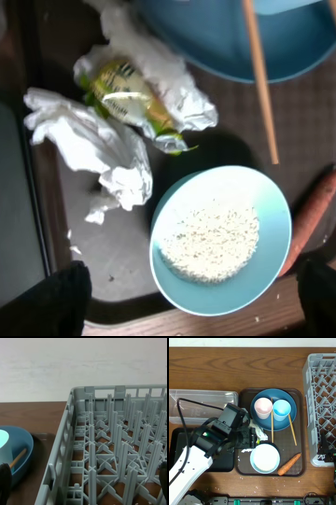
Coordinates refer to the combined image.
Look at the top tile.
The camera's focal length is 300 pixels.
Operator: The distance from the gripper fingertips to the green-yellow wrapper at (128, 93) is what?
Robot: 13.2 centimeters
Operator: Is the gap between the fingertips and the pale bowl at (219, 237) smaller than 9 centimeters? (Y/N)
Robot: N
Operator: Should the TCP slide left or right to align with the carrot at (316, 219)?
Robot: right
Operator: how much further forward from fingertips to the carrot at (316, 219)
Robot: 17.1 centimeters
